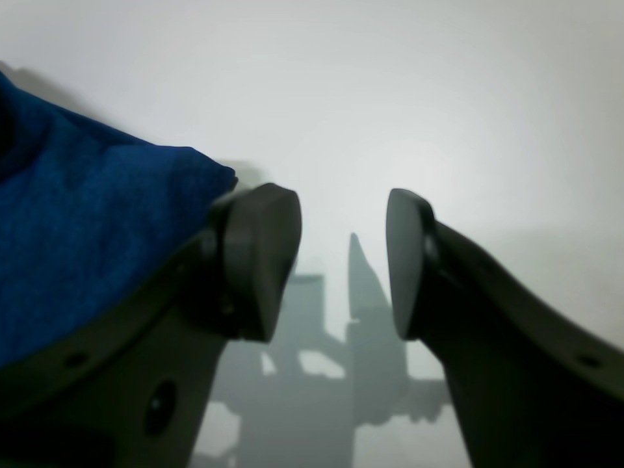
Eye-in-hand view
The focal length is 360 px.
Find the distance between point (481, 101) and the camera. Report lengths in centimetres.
approx. 17.8 cm

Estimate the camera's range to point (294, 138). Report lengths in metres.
approx. 0.193 m

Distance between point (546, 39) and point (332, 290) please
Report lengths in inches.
approx. 6.8 in

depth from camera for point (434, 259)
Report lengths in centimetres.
approx. 7.5 cm

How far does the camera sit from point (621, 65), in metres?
approx. 0.167 m

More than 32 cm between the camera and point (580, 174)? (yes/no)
no

